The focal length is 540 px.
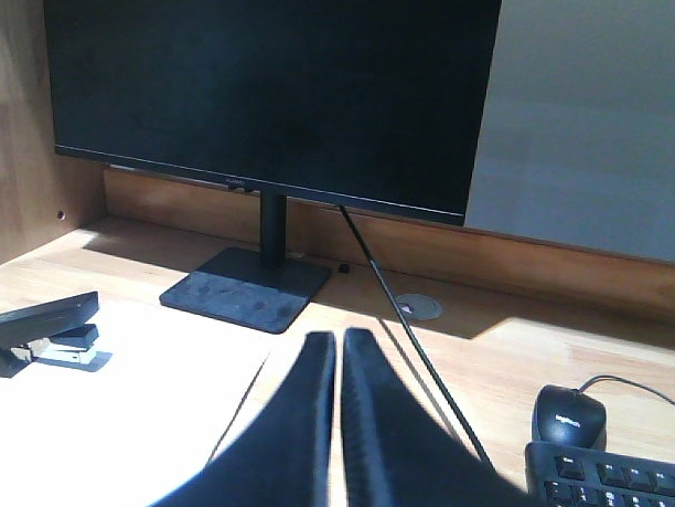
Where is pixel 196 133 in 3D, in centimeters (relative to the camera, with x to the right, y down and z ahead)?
(-16.6, -14.3, 64.0)

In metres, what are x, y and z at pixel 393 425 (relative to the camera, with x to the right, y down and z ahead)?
(0.008, 0.025, 0.080)

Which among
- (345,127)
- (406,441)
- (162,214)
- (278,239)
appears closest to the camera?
(406,441)

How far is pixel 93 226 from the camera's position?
2.956 ft

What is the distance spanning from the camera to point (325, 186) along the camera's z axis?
1.986ft

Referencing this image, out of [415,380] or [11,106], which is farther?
[11,106]

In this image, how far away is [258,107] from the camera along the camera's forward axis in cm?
60.2

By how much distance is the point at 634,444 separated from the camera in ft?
1.69

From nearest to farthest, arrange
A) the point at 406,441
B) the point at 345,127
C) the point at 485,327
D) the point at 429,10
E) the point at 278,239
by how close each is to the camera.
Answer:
the point at 406,441, the point at 429,10, the point at 345,127, the point at 485,327, the point at 278,239

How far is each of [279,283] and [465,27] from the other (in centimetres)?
39.9

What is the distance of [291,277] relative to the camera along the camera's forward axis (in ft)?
2.48

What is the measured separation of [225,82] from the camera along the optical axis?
1.986 ft

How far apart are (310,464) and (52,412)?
506 millimetres

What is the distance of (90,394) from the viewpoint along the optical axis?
519mm

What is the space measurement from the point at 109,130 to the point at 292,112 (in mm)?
254

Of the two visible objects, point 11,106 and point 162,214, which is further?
point 162,214

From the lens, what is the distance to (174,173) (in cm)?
66.7

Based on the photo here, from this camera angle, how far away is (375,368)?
0.322 ft

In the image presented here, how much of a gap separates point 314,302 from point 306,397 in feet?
2.06

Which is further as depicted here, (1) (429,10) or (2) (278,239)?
(2) (278,239)

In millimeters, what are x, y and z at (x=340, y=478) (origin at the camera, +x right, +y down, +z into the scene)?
(2, 185, 456)

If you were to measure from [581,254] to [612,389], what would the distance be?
19.4 cm

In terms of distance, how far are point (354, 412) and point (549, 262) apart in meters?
0.70
